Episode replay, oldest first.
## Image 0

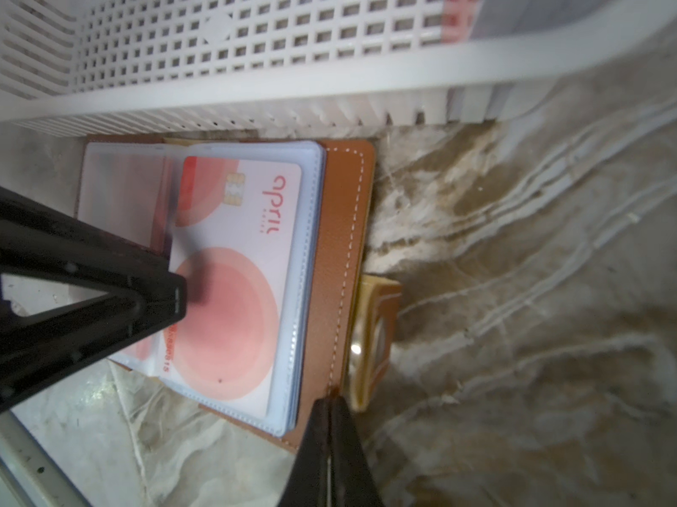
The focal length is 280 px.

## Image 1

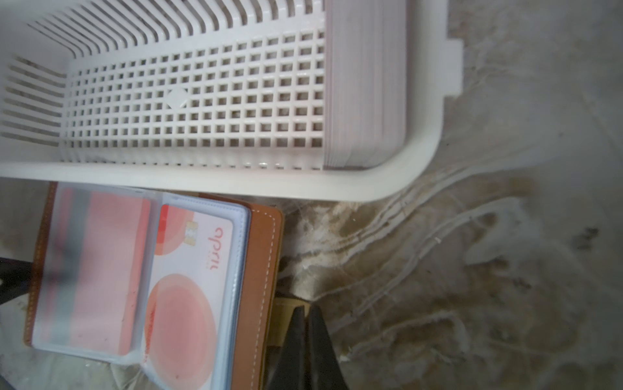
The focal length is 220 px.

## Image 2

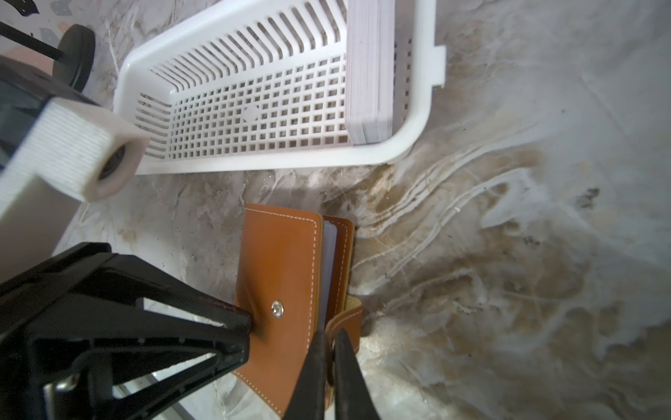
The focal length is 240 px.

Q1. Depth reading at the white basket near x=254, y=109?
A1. about 186 millimetres

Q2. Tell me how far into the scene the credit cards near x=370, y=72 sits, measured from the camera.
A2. about 86 millimetres

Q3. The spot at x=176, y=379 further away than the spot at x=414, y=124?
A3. yes

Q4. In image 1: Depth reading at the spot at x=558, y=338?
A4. about 79 millimetres

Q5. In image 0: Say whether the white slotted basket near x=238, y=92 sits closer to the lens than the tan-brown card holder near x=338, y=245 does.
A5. yes

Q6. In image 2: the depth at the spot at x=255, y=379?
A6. about 138 millimetres

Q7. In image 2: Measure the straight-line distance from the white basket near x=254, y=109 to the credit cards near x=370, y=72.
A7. about 128 millimetres

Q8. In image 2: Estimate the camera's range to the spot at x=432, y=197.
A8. about 123 millimetres

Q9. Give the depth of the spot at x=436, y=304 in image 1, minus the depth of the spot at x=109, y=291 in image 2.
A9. -28 millimetres

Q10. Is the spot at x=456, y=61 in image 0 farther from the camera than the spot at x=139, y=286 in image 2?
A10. no

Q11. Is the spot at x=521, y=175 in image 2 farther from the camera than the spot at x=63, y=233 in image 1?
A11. no

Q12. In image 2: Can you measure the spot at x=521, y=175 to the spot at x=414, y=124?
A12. about 59 millimetres

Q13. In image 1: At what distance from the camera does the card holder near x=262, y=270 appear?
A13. about 99 millimetres

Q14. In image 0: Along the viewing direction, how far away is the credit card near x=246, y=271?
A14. about 101 millimetres

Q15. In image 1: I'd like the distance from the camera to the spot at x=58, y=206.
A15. about 133 millimetres

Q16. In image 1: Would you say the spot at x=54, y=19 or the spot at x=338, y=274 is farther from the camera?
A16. the spot at x=54, y=19

